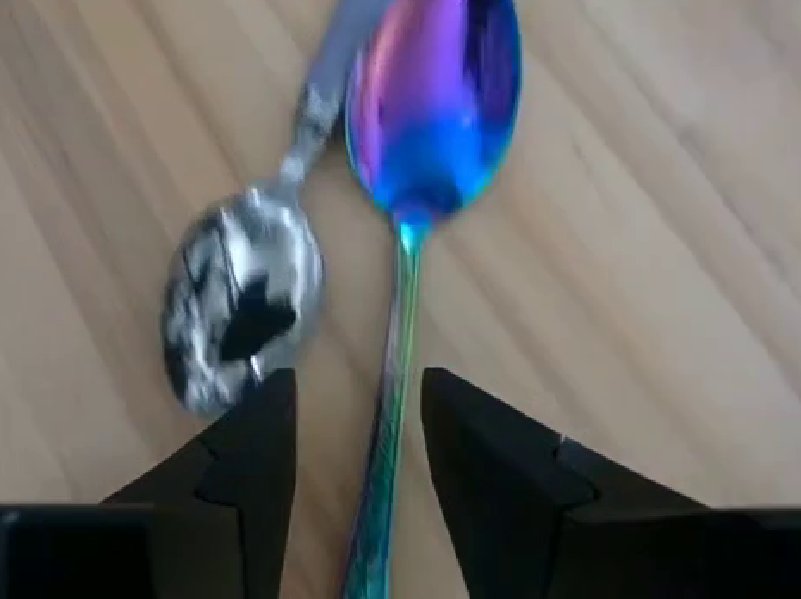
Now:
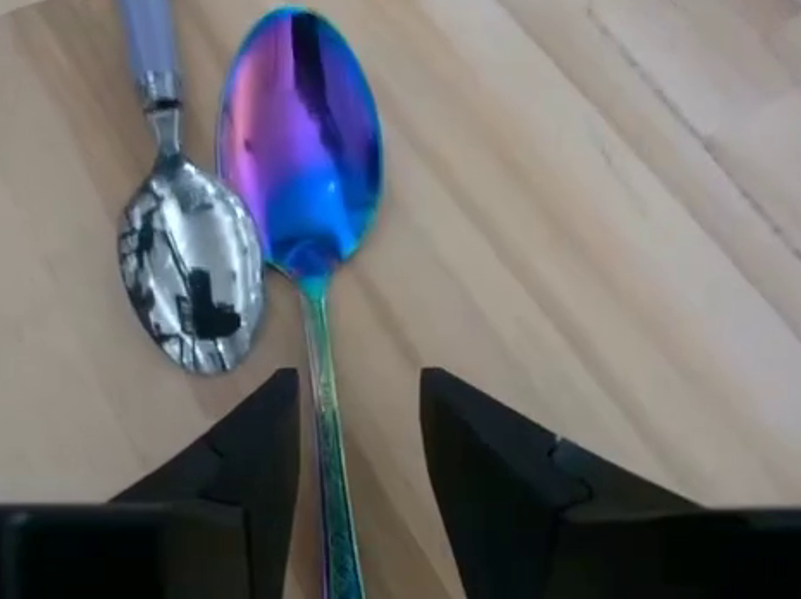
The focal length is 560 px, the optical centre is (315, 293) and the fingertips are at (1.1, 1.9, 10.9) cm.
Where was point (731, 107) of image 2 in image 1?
[711, 91]
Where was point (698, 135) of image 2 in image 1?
[672, 121]
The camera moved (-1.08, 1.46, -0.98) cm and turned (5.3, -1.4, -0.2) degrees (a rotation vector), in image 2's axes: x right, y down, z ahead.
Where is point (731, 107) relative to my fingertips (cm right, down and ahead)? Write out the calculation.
Same point in image 1: (711, 91)
Lens distortion: small
With the camera's turn undone = (711, 91) rotated by (-5.3, 1.4, 0.2) degrees = (721, 146)
Shift in y = 146 - 107 = 39 px
Pixels from centre = 146 - 293 = -147 px
Depth = (focal length × move down - pixels from centre × move ahead) / shift = (560 × 1.46 - (-147) × (-0.98)) / 39 = (817.6 - 144.06) / 39 = 673.54 / 39 = 17.3 cm
Right of the camera ≈ 13.0 cm
Down from the camera ≈ -5.8 cm
From the fingertips = (right, down, depth) - fingertips = (13.0, -5.8, 17.3) - (1.1, 1.9, 10.9) = (11.9, -7.7, 6.4) cm
Would the fingertips close on that exact spot? no
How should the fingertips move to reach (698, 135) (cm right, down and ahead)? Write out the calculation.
Same point in image 1: (672, 121)
Lens distortion: small
With the camera's turn undone = (672, 121) rotated by (-5.3, 1.4, 0.2) degrees = (683, 175)
Shift in y = 175 - 135 = 40 px
Pixels from centre = 175 - 293 = -118 px
Depth = (focal length × move down - pixels from centre × move ahead) / shift = (560 × 1.46 - (-118) × (-0.98)) / 40 = (817.6 - 115.64) / 40 = 701.96 / 40 = 17.5 cm
Right of the camera ≈ 12.1 cm
Down from the camera ≈ -5.0 cm
From the fingertips = (right, down, depth) - fingertips = (12.1, -5.0, 17.5) - (1.1, 1.9, 10.9) = (11.0, -6.9, 6.6) cm
Would the fingertips close on that exact spot? no
